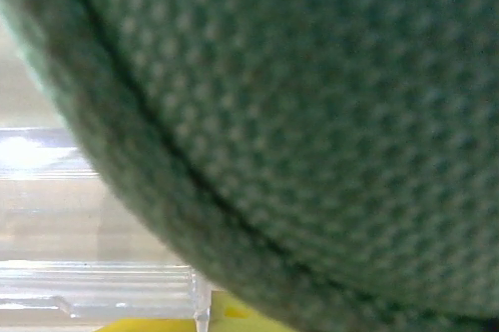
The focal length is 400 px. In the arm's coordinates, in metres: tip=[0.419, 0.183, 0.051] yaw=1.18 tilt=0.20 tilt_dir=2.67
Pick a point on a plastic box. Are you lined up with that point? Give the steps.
Plastic box: at (29, 235)
Spot straight below the gripper: (201, 252)
Error right in the image ~ -0.055 m
Error up in the image ~ 0.005 m
Image right, in the arm's axes = (cos(yaw), sin(yaw)) = (cos(1.18), sin(1.18)) = (0.381, 0.925)
Image up, in the arm's axes = (-sin(yaw), cos(yaw)) = (-0.925, 0.381)
Move = error right * image right + error up * image up = -0.055 * (0.381, 0.925) + 0.005 * (-0.925, 0.381) = (-0.026, -0.049) m
Goal = tip + move = (0.419, 0.183) + (-0.026, -0.049) = (0.393, 0.134) m
Distance to move = sqrt((-0.026)**2 + (-0.049)**2) = 0.055 m
Lined up (within 0.02 m)? 0.055 >= 0.02, so no
